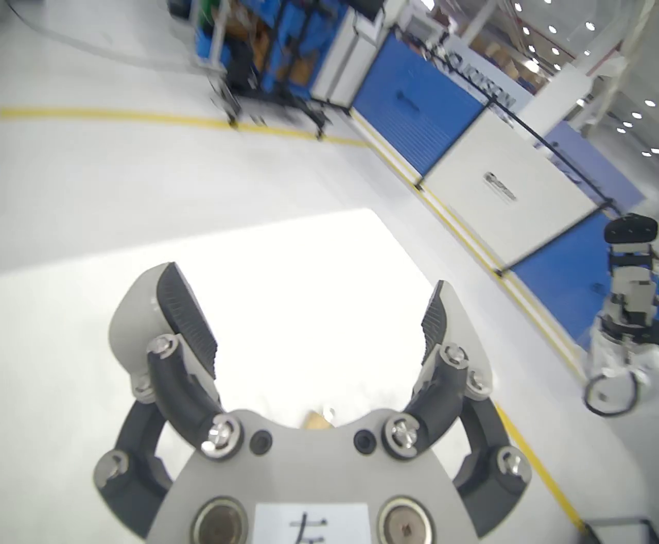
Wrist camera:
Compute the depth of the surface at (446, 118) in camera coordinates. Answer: 265 centimeters.
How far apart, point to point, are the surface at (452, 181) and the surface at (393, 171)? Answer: 71 centimeters.
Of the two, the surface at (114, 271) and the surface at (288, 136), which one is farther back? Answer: The surface at (288, 136).
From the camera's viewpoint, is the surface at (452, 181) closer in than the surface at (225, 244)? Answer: No.
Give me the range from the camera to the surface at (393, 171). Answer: 307 centimeters.
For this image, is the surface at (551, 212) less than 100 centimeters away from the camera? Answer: No.
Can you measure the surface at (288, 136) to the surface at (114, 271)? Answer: 235 centimeters.
